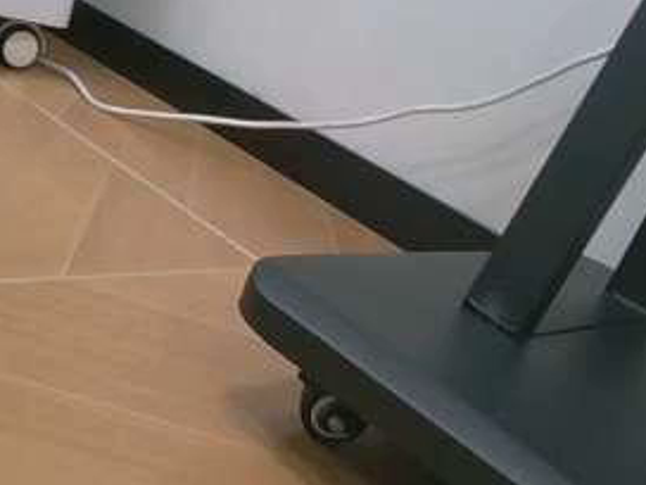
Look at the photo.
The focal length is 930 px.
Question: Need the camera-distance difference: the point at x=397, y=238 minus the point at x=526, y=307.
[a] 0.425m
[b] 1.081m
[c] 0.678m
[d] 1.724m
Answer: a

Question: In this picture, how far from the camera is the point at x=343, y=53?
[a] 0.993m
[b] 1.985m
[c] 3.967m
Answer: a

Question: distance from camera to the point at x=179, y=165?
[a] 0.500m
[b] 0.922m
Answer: b

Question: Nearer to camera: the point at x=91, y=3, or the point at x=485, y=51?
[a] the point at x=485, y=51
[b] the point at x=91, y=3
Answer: a

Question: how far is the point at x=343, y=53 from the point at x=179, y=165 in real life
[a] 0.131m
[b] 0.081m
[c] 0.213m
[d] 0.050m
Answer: c

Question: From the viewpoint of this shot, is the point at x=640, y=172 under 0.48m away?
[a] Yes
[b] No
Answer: b

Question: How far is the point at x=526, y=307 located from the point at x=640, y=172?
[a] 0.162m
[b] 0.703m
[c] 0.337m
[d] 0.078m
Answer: c

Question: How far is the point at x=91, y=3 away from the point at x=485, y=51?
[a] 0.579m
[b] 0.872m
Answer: a

